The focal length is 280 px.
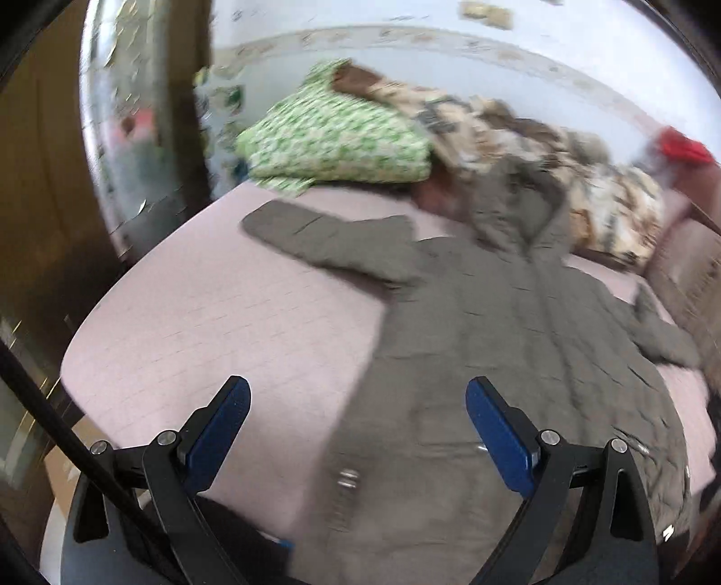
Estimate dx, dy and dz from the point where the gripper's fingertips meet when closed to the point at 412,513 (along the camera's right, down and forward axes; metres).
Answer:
(0.042, 0.133, 0.039)

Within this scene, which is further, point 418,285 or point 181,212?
point 181,212

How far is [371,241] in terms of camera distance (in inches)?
15.21

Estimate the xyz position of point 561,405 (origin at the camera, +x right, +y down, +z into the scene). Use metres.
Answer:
(0.227, 0.118, 0.234)

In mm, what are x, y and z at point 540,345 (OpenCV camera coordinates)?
(239, 59, 308)

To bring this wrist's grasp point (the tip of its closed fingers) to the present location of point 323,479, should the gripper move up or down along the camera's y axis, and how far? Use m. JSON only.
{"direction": "down", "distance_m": 0.110}

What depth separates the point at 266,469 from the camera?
21.2 cm

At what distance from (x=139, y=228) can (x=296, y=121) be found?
652 millimetres

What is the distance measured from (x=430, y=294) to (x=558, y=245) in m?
0.368

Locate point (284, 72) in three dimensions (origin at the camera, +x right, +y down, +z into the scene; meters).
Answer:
(-0.281, -0.863, 0.751)

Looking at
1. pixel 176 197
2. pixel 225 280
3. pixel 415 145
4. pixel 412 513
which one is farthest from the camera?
pixel 176 197

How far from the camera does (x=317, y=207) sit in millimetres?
602

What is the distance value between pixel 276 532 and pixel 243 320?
25.8 cm

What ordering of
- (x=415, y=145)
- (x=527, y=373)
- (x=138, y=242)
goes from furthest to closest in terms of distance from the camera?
1. (x=138, y=242)
2. (x=415, y=145)
3. (x=527, y=373)

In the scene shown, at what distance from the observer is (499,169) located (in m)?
0.467

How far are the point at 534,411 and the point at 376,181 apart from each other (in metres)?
0.627

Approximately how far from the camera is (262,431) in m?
0.238

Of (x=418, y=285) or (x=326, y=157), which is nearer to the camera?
(x=418, y=285)

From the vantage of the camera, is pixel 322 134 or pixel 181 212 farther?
pixel 181 212

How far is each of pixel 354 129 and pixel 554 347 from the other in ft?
1.972

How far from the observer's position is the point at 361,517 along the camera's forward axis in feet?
0.549

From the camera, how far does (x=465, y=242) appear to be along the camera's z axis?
0.488 meters

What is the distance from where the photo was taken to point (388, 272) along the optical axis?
360mm

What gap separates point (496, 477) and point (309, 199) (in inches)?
25.36

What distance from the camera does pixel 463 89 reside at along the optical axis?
67.1 cm

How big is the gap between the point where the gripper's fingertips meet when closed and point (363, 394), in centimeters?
13.4

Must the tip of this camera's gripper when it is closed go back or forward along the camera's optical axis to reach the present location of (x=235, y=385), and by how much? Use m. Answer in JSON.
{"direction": "back", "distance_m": 0.032}
